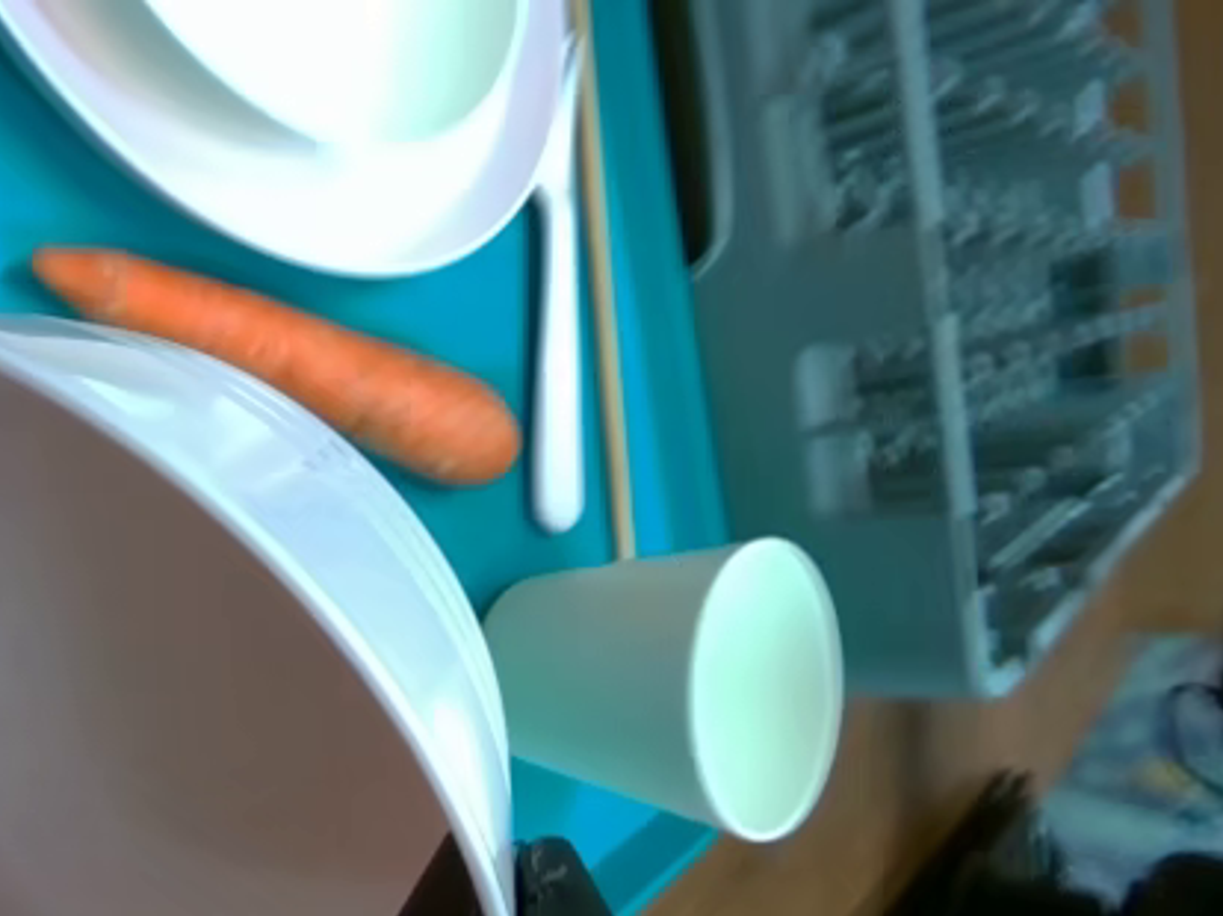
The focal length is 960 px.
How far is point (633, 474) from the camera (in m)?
0.349
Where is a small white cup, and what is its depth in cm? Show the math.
Location: (666, 654)
Opposite edges: (650, 560), (693, 817)
Size in pixels = sqrt((693 - 650)^2 + (817 - 560)^2) = 261 px
Real size ≈ 6.6 cm
Depth = focal length * real size / size in pixels = 960 * 6.6 / 261 = 24.3 cm
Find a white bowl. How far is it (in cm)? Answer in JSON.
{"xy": [36, 728], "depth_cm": 13.6}
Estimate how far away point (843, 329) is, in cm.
32.8
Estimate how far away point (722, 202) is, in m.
0.342
